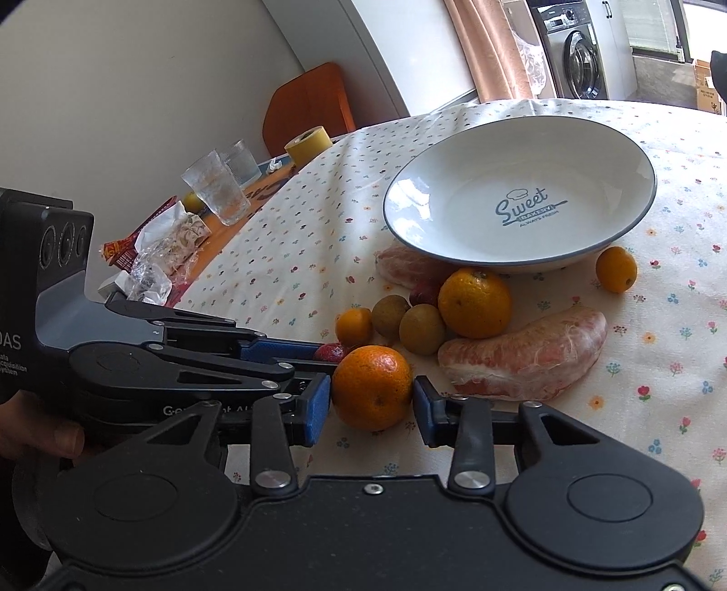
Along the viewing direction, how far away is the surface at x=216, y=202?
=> 503mm
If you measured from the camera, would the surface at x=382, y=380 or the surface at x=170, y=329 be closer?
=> The surface at x=382, y=380
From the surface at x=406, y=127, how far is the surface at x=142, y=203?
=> 1116mm
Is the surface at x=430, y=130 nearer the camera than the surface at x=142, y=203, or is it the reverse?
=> The surface at x=430, y=130
